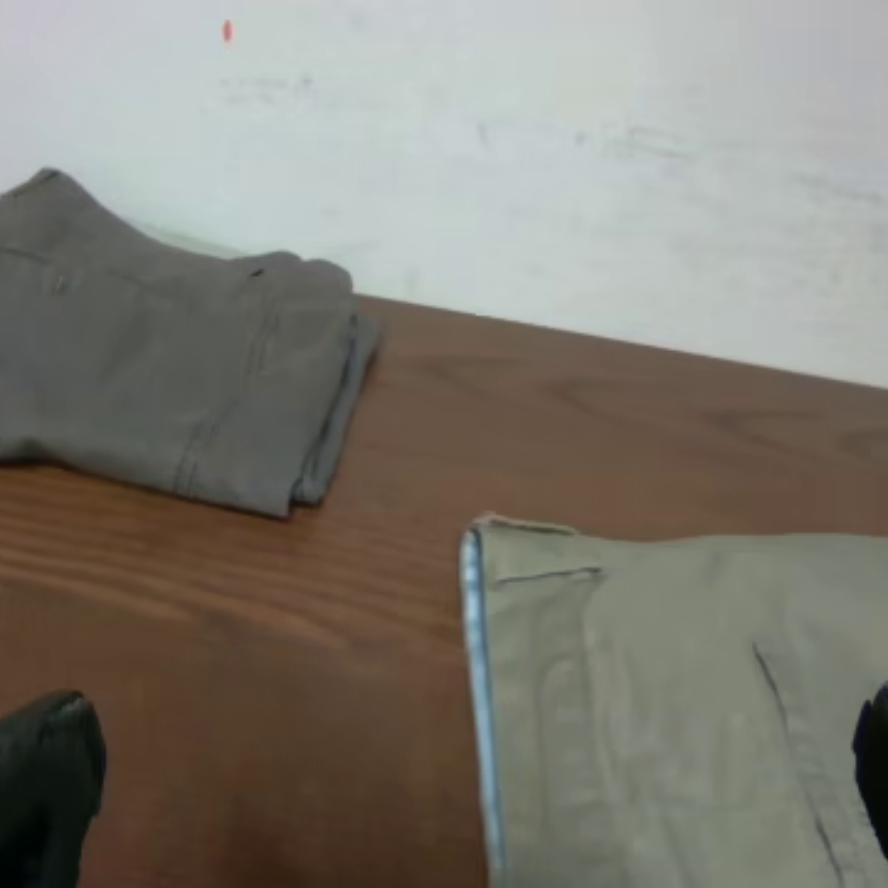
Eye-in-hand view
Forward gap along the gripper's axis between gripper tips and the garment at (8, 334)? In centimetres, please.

33.3 centimetres

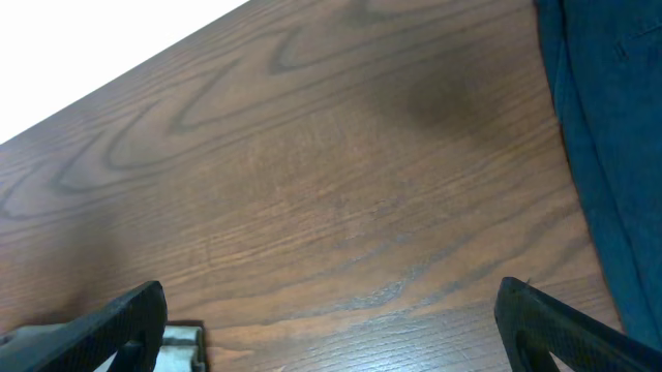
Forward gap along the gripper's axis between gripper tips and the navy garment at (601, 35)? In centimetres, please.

18.5 centimetres

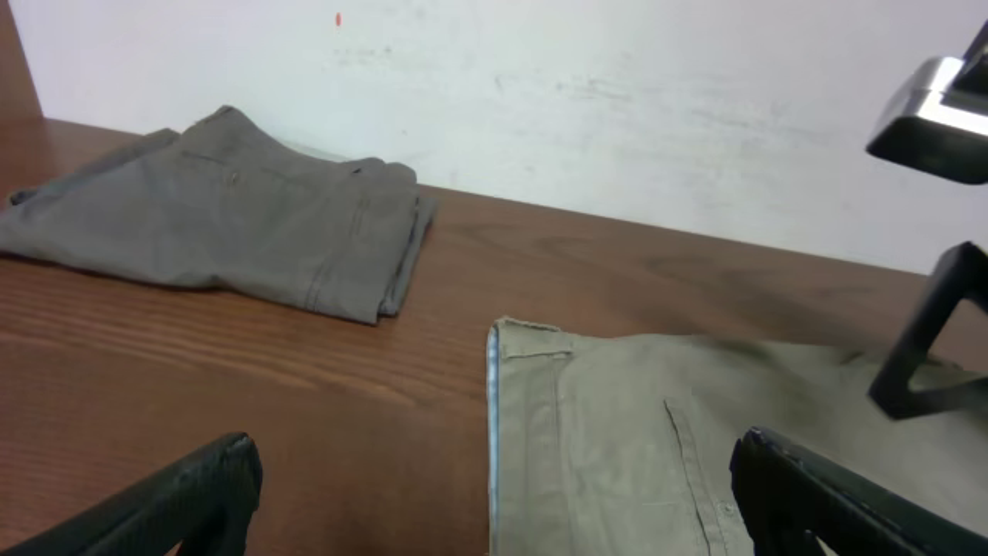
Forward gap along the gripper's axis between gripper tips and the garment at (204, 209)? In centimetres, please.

33.4 centimetres

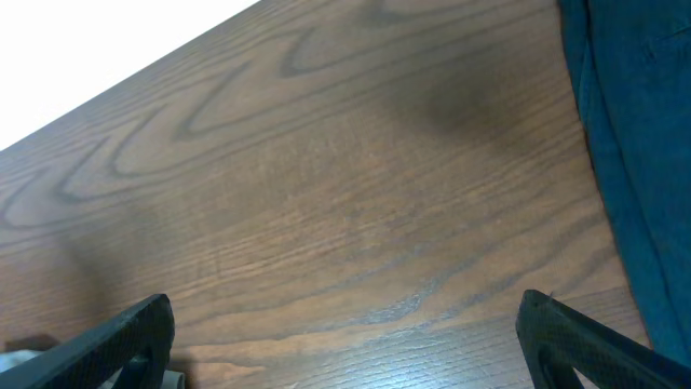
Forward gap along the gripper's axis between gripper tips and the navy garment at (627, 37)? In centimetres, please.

18.5 centimetres

